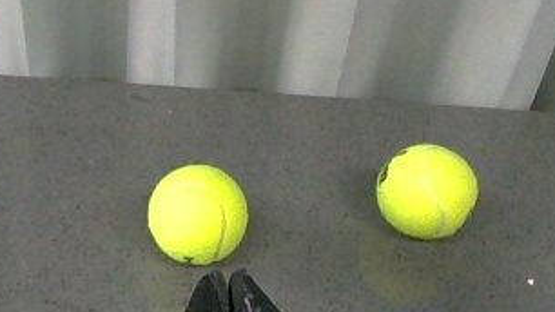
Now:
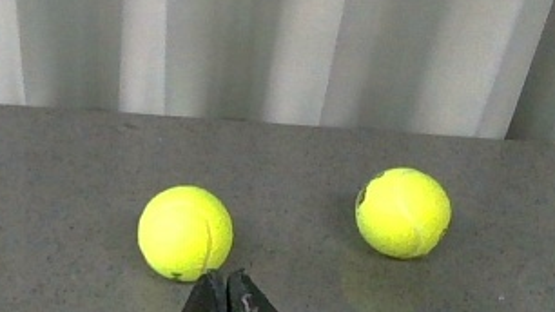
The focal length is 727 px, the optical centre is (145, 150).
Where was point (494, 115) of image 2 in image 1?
[520, 84]
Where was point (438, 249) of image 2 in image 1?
[463, 229]
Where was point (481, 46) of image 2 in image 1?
[508, 13]
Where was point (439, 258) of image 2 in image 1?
[464, 238]
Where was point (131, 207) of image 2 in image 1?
[140, 185]
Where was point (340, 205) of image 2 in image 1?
[359, 182]
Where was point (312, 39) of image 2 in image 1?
[330, 6]
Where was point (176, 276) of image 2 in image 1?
[189, 260]
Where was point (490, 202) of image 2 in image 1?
[516, 178]
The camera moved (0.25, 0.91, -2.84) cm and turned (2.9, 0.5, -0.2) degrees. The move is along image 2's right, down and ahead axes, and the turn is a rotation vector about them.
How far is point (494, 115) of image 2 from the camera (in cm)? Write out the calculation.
Match in image 1: (520, 84)
Lens distortion: small
With the camera's turn undone = (520, 84) rotated by (-2.9, -0.5, 0.2) degrees = (511, 122)
Shift in x = 511 − 494 = 17 px
Pixels from centre = 511 − 145 = 366 px
Depth = (focal length × move right − pixels from centre × move ahead) ÷ shift = (727 × 0.25 − 366 × (-2.84)) ÷ 17 = (181.75 − (-1039.44)) ÷ 17 = 1221.19 ÷ 17 = 71.8 cm
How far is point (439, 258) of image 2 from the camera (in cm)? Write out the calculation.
Match in image 1: (464, 238)
Lens distortion: small
With the camera's turn undone = (464, 238) rotated by (-2.9, -0.5, 0.2) degrees = (458, 276)
Shift in x = 458 − 439 = 19 px
Pixels from centre = 458 − 145 = 313 px
Depth = (focal length × move right − pixels from centre × move ahead) ÷ shift = (727 × 0.25 − 313 × (-2.84)) ÷ 19 = (181.75 − (-888.92)) ÷ 19 = 1070.67 ÷ 19 = 56.4 cm
